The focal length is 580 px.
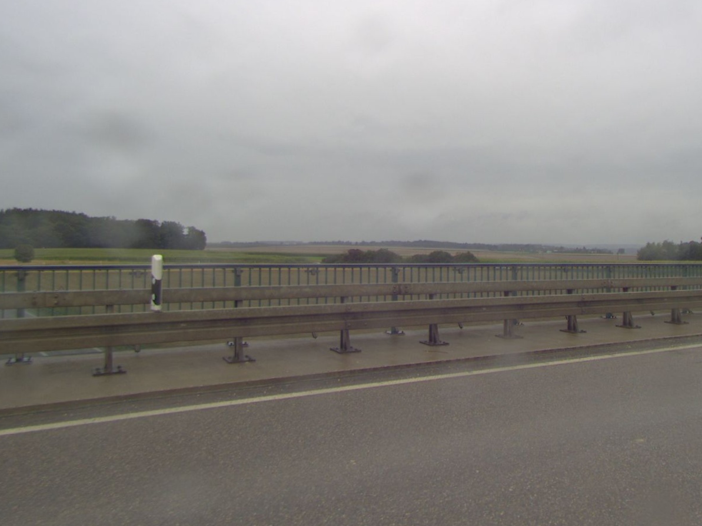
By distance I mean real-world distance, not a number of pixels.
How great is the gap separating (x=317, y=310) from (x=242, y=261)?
1.33 meters

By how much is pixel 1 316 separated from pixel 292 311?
278 cm

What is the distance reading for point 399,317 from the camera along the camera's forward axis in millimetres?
7358

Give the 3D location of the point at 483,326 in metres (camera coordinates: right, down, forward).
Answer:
(2.03, 0.93, 8.72)

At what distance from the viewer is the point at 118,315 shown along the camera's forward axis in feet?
19.6

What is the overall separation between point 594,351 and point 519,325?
1.74m

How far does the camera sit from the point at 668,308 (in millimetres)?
10254

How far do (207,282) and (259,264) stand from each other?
69 centimetres

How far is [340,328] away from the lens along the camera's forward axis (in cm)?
738

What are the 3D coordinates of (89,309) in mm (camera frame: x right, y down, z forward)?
(-2931, 495, 6864)

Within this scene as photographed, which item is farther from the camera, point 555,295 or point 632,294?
point 632,294

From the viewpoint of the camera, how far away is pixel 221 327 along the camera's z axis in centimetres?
646

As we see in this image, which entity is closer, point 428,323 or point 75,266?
point 75,266

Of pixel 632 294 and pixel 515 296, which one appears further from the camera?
pixel 632 294

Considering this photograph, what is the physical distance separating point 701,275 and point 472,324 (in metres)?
5.00

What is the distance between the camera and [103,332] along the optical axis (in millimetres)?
5914

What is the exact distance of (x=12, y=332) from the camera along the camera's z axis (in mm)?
5687

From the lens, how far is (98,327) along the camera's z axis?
19.5 ft

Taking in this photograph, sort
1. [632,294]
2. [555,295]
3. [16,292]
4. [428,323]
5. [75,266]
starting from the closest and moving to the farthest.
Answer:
[16,292] → [75,266] → [428,323] → [555,295] → [632,294]

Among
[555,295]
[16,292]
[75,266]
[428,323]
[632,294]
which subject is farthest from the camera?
[632,294]

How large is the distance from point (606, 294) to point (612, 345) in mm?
1730

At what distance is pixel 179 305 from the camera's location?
6282 mm

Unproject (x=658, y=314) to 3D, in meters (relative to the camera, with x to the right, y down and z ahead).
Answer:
(5.70, 0.92, 10.32)
